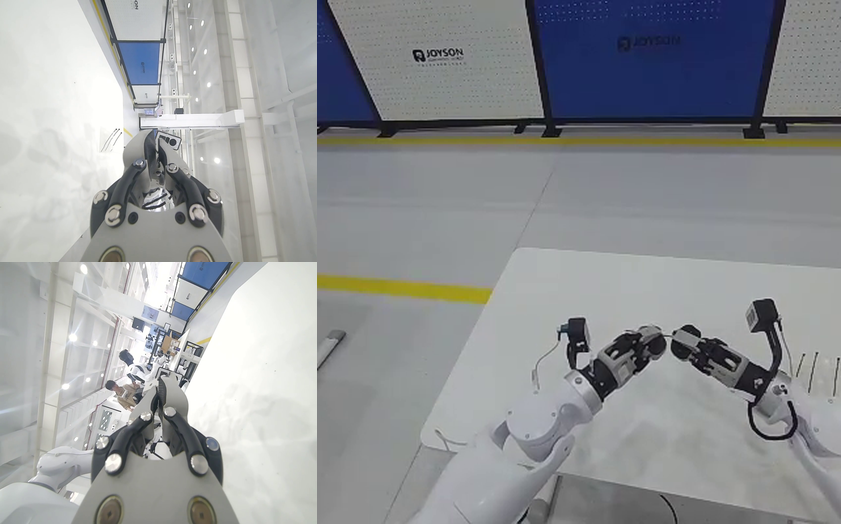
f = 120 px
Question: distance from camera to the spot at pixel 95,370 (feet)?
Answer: around 15.8ft

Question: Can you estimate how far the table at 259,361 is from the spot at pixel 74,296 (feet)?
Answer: around 12.9ft

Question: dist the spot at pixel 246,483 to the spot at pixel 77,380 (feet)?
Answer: around 16.4ft

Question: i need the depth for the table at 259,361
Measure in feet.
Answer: around 0.8ft

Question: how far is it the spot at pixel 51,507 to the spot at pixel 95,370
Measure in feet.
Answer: around 17.4ft

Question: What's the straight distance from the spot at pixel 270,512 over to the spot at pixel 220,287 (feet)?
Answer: around 10.6ft

